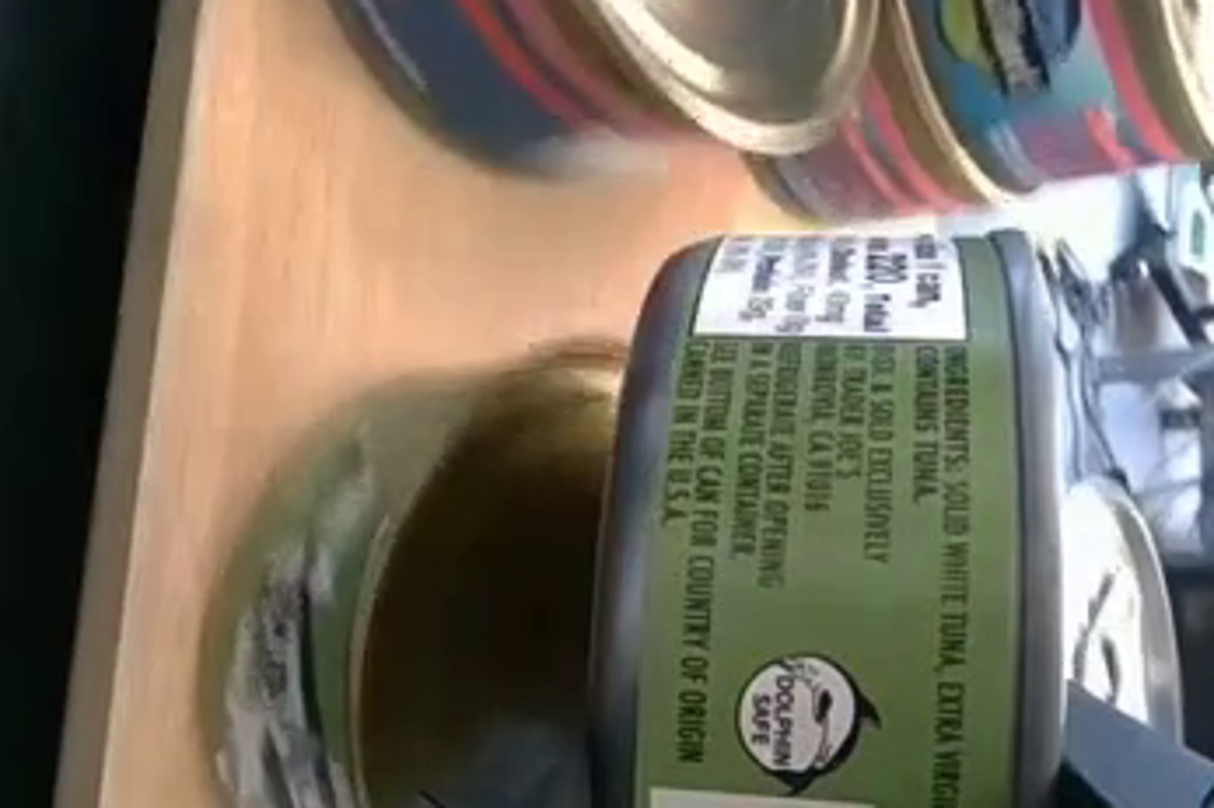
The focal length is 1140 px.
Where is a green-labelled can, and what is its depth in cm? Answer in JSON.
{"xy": [827, 533], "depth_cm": 7.8}
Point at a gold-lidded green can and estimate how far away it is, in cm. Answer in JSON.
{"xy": [390, 638], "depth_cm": 12.0}
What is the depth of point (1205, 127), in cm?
19.4
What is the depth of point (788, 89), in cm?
16.8
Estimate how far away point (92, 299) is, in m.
0.173
